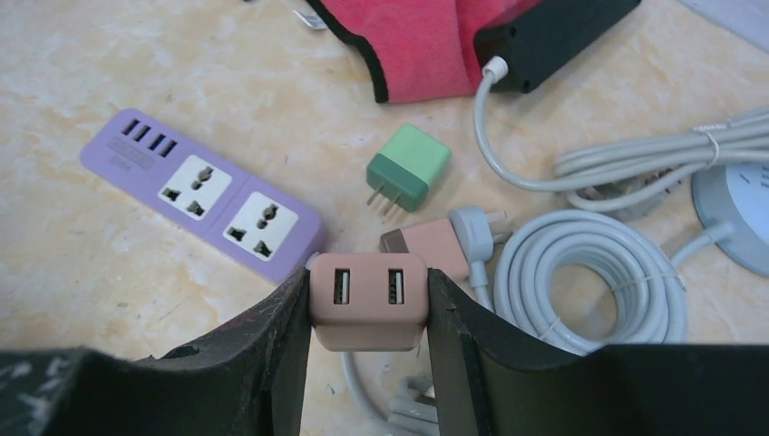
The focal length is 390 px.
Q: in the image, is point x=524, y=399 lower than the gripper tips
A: Yes.
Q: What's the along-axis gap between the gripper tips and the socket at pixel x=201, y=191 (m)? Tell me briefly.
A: 0.088 metres.
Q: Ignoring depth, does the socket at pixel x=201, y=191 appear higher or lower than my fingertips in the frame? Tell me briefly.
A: The socket at pixel x=201, y=191 is higher in the frame.
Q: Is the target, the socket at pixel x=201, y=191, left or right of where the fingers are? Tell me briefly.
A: Hmm, left.
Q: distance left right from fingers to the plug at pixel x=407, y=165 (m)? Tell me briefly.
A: Something like 0.019 metres right.
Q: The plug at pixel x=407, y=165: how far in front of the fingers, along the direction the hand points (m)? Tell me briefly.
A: Around 0.110 metres forward.
